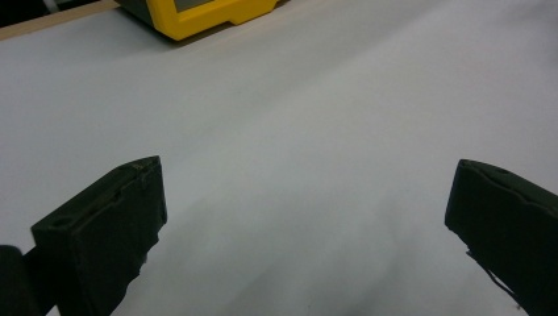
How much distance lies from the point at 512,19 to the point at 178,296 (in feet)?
1.294

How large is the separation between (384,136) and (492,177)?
117 millimetres

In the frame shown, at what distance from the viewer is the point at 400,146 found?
0.591ft

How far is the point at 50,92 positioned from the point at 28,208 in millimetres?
112

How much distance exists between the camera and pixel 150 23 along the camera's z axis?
0.846ft

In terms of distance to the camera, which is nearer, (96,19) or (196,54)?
(196,54)

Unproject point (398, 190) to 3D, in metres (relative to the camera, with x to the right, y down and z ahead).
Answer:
(0.066, 0.018, 0.159)

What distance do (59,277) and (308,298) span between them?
9.5 centimetres

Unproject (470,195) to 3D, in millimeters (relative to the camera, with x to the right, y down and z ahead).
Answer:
(52, 10, 78)

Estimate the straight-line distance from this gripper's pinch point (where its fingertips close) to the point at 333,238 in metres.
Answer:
0.046

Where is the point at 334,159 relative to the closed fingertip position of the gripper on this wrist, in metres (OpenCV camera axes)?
(0.024, -0.006, 0.060)

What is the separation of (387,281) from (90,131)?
201 mm

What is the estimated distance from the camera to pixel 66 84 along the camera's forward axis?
8.93 inches

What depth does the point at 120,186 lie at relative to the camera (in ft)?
0.229

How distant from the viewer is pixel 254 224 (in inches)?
5.75

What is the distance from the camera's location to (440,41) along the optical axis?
10.52 inches

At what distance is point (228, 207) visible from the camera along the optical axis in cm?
15.3

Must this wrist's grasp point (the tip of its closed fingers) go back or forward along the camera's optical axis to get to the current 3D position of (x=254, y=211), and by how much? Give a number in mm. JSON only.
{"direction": "forward", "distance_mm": 37}

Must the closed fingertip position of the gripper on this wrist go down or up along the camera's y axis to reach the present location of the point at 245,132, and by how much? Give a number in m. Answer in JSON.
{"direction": "up", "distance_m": 0.025}

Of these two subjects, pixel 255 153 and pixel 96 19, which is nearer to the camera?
pixel 255 153

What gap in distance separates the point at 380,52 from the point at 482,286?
200 mm

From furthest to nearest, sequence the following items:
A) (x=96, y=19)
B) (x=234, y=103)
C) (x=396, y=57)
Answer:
(x=96, y=19) > (x=396, y=57) > (x=234, y=103)

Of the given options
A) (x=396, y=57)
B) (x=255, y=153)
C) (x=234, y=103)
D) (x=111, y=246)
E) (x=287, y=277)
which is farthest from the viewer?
(x=396, y=57)

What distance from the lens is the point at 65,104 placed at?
0.210m

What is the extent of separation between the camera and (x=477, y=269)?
0.429ft

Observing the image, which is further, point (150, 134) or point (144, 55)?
point (144, 55)

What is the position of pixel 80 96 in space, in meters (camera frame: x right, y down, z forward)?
(-0.151, -0.047, 0.216)
